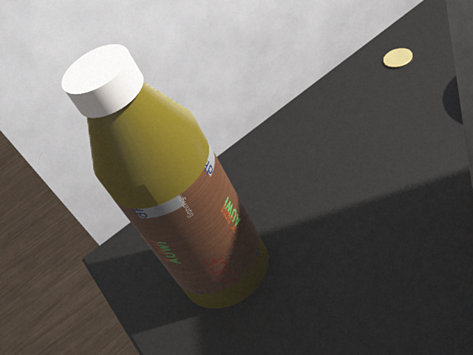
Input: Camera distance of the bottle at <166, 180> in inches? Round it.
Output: 10
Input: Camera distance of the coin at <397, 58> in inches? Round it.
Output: 16
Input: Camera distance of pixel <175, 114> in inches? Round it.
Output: 10
